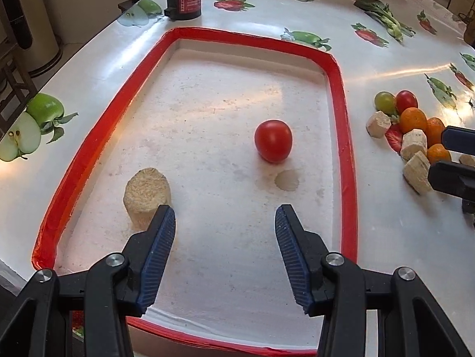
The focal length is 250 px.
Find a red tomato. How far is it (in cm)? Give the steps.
Pixel: (273, 141)
Edges: (273, 119), (273, 164)
Span in pixels = 164 - 119 = 45 px
Physical span ≈ 3.6 cm
Depth = focal length × physical span / span in pixels = 250 × 3.6 / 45 = 20.0 cm
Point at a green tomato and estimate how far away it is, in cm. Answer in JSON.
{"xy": [384, 101], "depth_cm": 25.0}
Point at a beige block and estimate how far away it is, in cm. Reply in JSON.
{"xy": [147, 192], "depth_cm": 15.8}
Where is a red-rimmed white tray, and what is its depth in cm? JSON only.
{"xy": [338, 106], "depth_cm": 23.5}
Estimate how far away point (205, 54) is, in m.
0.305
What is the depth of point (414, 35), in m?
0.448
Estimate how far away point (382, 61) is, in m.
0.337
